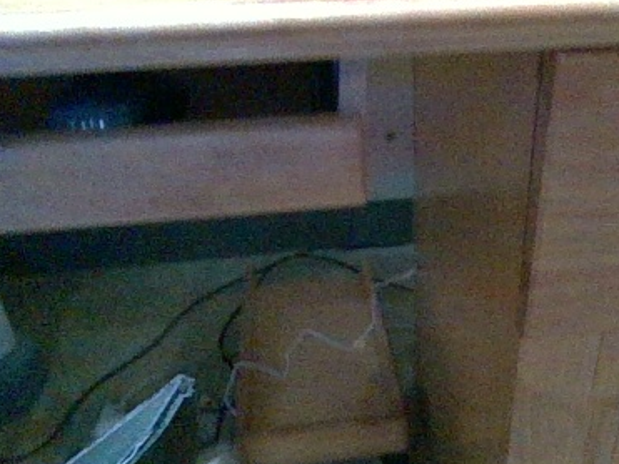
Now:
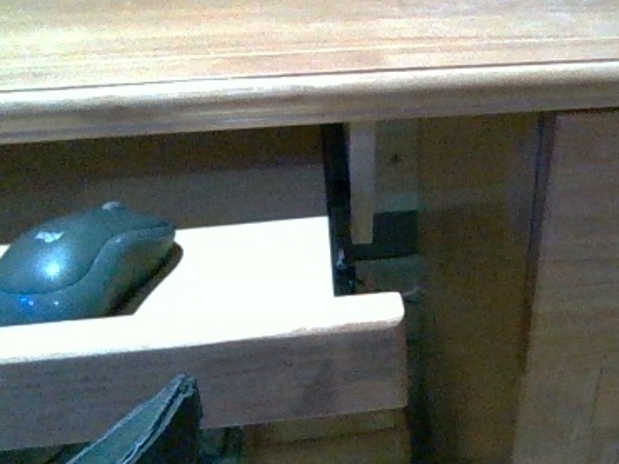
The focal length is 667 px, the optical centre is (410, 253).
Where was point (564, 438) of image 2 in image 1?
[564, 407]
